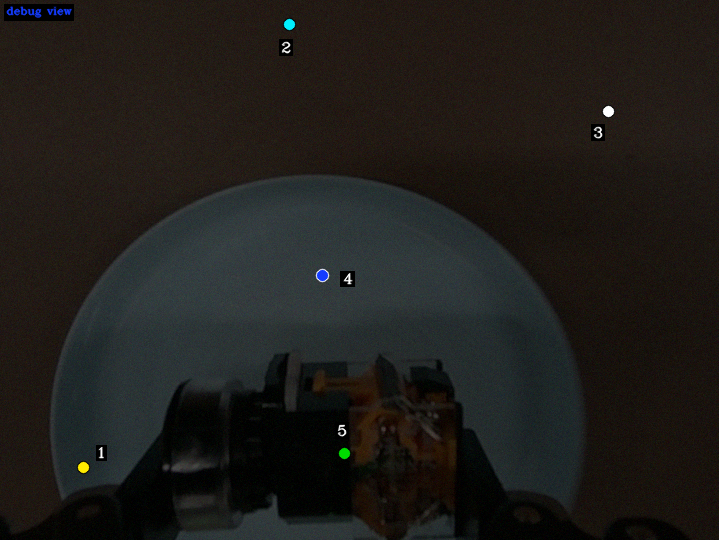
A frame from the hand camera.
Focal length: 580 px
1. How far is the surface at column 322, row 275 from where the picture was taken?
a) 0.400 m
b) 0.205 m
b
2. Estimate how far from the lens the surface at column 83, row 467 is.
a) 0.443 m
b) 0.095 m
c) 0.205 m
c
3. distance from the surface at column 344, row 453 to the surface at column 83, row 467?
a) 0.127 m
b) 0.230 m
a
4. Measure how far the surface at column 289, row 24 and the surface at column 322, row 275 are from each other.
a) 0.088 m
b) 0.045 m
a
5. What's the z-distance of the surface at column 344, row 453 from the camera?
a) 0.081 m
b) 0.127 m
b
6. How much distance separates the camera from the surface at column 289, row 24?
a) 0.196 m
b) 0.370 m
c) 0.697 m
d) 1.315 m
a
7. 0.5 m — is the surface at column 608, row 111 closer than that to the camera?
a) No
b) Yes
b
